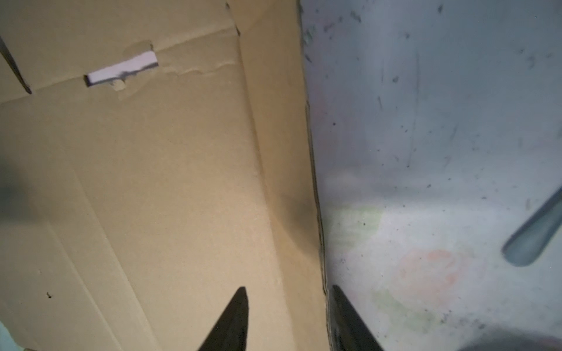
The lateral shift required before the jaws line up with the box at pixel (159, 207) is 0.094 m left.
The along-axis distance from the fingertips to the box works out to 0.066 m.
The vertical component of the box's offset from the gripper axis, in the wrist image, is 0.005 m up.
